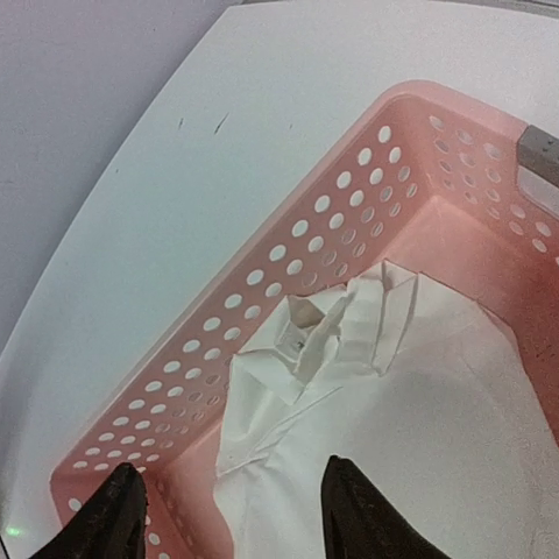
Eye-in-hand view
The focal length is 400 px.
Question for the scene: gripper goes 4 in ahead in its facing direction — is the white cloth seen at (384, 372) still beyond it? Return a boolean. false
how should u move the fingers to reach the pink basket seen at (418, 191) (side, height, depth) 4.0 in right, then 1.7 in up, then 5.4 in forward
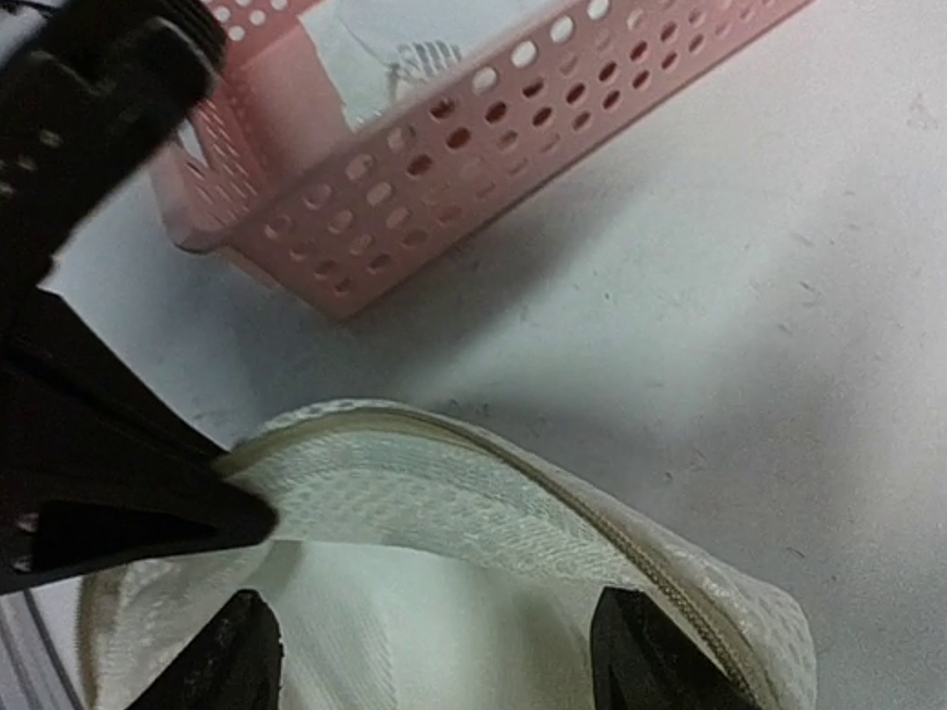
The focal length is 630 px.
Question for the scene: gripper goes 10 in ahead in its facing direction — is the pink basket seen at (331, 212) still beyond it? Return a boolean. false
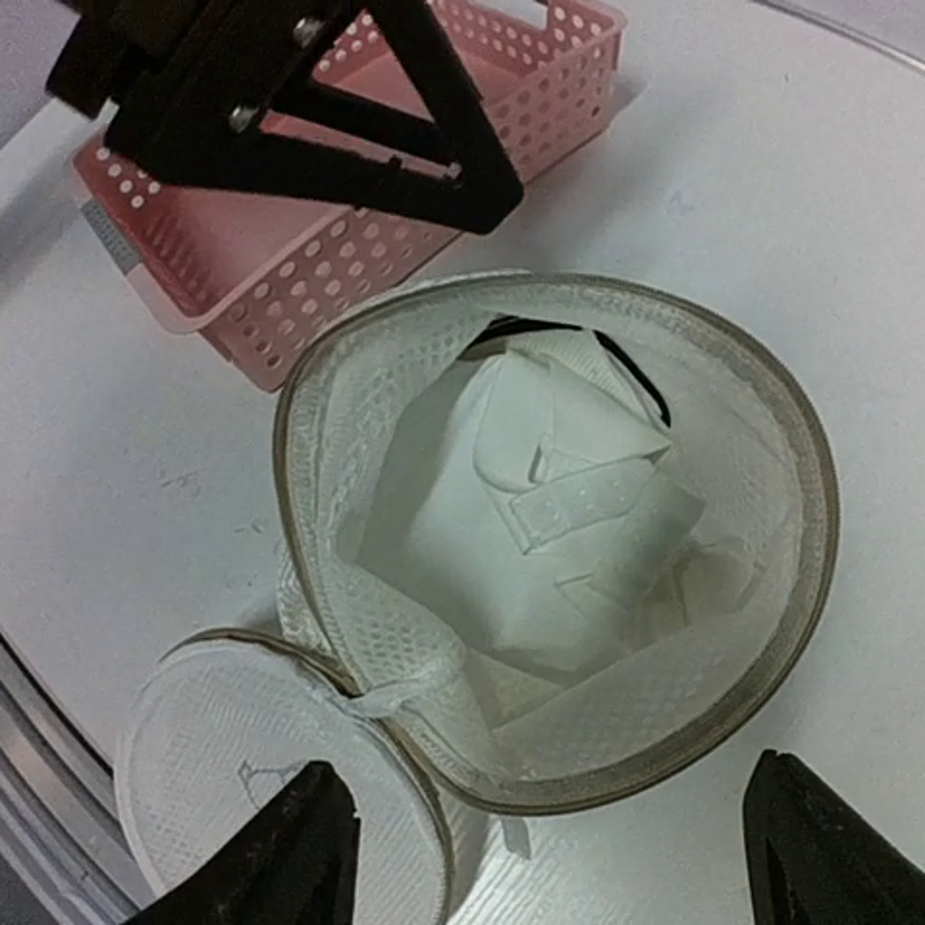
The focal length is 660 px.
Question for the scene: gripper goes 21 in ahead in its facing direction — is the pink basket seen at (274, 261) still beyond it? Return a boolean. false
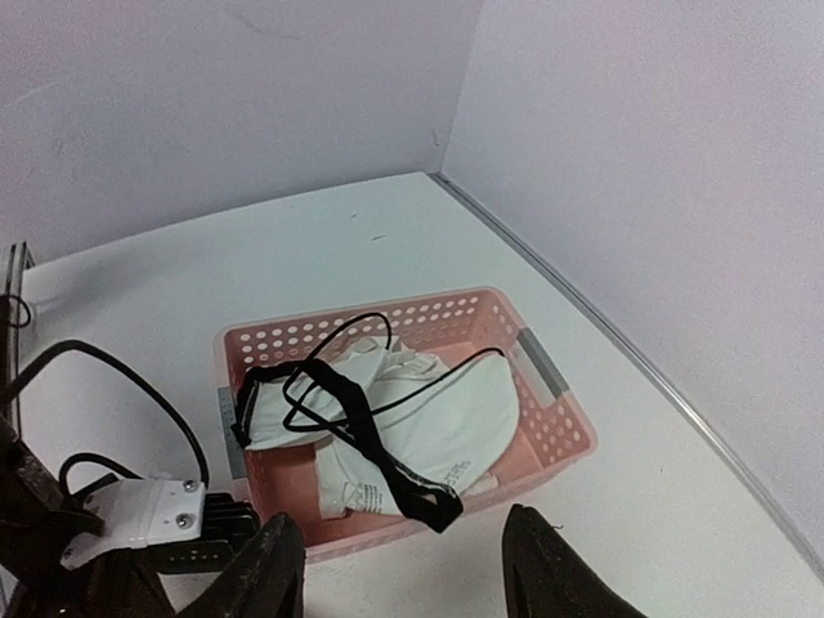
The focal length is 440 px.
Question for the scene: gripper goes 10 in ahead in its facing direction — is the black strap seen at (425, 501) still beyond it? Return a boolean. false
